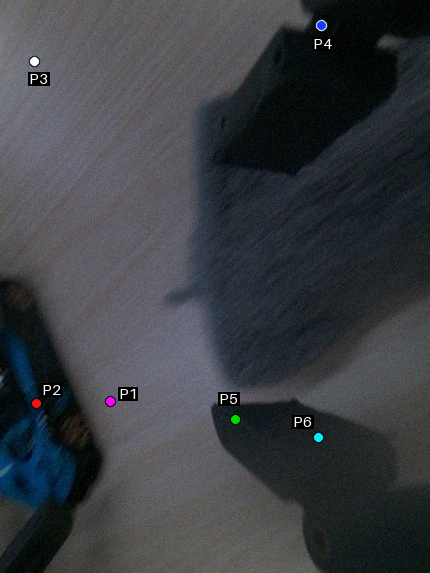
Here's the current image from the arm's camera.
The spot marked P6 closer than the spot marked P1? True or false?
True.

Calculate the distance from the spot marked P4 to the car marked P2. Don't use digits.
Twenty-one centimetres.

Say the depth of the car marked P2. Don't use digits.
Twenty-one centimetres.

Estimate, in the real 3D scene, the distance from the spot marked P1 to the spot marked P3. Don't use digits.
Twenty-two centimetres.

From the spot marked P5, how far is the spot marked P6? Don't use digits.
Two centimetres.

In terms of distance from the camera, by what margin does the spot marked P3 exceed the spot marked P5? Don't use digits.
Seventeen centimetres.

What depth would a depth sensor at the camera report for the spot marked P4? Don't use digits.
Seven centimetres.

